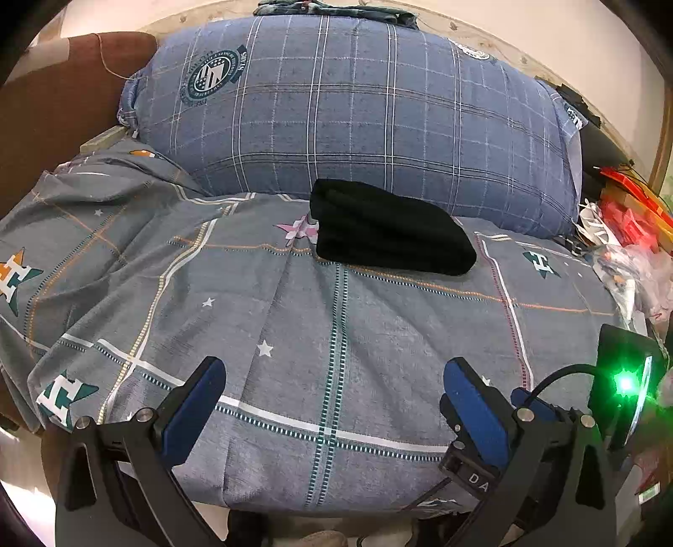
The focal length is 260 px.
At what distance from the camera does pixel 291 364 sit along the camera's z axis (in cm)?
22.8

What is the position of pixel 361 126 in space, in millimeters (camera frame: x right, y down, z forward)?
(55, -311, 450)

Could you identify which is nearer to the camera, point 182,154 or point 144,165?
point 144,165

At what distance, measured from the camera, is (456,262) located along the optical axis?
31.4 cm

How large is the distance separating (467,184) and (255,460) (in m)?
0.61

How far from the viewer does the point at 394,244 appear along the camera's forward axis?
0.30 metres

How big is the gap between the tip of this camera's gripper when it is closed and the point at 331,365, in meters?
0.11

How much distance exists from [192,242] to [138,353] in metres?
0.19

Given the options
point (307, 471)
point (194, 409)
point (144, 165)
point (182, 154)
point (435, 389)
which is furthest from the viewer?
point (182, 154)

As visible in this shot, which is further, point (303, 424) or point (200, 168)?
point (200, 168)

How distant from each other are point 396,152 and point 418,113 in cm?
10.6

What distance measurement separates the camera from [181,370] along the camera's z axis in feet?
0.67

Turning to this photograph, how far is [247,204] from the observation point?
1.423ft

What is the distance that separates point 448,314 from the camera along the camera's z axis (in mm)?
283

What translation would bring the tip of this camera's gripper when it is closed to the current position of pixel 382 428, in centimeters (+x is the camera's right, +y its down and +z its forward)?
(4.2, 9.2, 6.5)

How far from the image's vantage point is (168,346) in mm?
216

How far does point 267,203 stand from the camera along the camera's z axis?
1.474 ft

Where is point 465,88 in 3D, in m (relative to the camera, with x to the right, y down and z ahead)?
(0.298, -0.438, 0.405)

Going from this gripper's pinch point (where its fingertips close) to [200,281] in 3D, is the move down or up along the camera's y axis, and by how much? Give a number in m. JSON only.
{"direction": "up", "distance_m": 0.035}

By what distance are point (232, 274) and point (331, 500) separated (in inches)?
10.43

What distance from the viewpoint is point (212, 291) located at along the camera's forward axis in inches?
10.84

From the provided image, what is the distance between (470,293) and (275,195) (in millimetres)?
396

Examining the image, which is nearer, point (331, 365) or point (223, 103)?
point (331, 365)

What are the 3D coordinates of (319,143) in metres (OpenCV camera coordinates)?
(-0.029, -0.276, 0.463)

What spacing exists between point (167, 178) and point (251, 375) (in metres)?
0.45

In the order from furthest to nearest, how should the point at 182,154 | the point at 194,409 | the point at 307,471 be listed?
the point at 182,154
the point at 307,471
the point at 194,409

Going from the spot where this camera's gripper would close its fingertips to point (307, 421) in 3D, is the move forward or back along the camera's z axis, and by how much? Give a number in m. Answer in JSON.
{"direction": "forward", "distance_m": 0.065}
